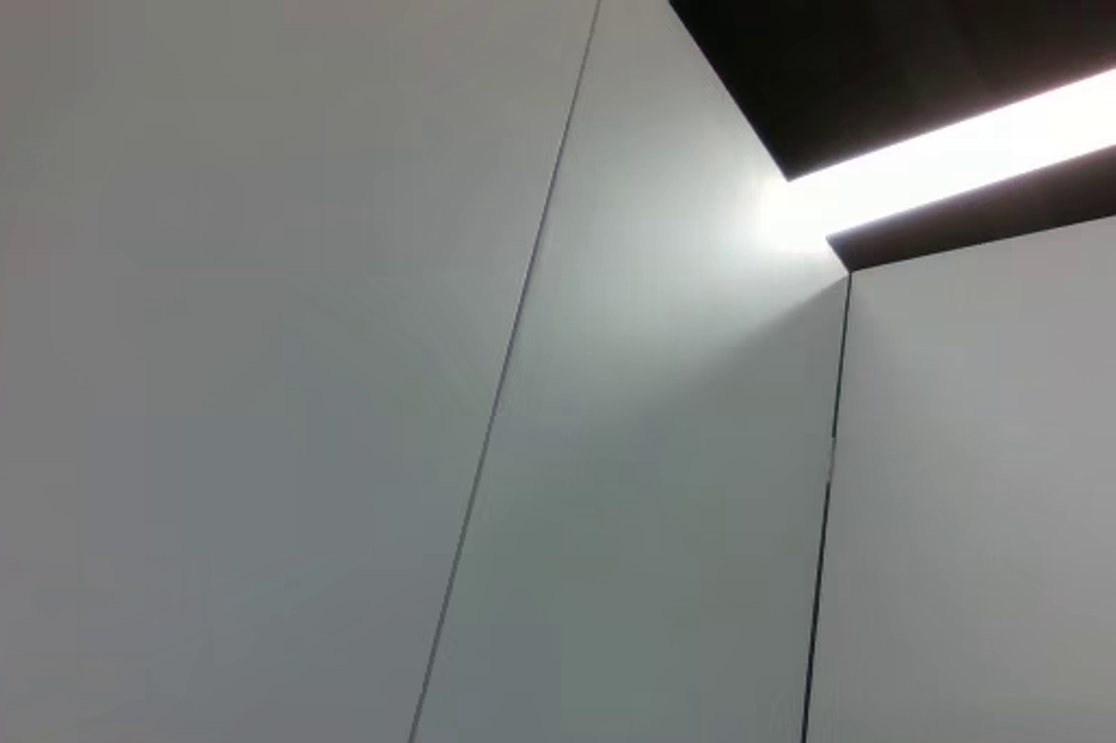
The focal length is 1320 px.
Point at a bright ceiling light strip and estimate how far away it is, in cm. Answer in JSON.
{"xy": [1065, 124], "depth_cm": 289.5}
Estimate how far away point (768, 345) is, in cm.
106.6
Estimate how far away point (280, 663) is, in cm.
59.9
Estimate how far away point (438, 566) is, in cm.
69.8
